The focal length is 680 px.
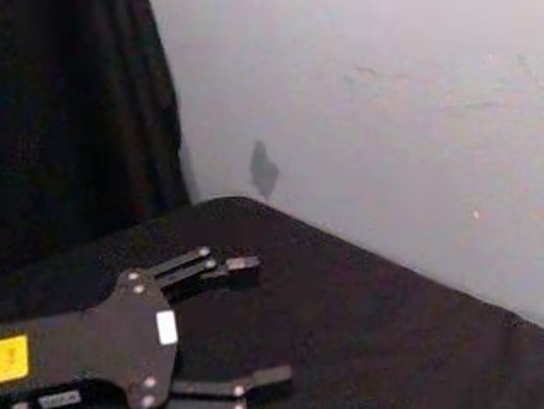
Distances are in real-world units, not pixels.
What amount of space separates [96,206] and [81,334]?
0.672 metres

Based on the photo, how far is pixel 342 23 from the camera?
1.954 ft

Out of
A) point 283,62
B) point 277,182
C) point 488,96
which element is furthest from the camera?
point 277,182

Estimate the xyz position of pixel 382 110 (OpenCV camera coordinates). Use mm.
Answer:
(97, -82, 590)

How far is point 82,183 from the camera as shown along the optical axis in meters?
0.976

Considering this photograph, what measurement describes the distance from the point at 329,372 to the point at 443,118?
0.218 m

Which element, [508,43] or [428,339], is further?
[428,339]

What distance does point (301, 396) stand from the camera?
48.4 cm

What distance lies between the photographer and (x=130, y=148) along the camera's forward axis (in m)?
0.960

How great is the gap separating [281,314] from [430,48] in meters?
0.258

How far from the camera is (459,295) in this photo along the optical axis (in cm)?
56.2

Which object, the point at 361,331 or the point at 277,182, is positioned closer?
the point at 361,331

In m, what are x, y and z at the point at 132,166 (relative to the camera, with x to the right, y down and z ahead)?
(-0.191, -0.051, 0.969)

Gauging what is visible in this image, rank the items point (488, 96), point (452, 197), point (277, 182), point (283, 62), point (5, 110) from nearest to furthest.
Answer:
1. point (488, 96)
2. point (452, 197)
3. point (283, 62)
4. point (277, 182)
5. point (5, 110)

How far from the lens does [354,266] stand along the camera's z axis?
647 mm

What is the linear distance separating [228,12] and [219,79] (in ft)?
0.312

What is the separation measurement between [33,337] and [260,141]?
49.1cm

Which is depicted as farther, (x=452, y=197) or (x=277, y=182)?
(x=277, y=182)

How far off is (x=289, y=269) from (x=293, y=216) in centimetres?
13.0

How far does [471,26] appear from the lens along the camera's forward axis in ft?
1.554

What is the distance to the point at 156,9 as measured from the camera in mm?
915

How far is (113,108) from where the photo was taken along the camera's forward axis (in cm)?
94.0

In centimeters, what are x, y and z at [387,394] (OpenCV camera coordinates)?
(8.2, 13.5, 46.6)
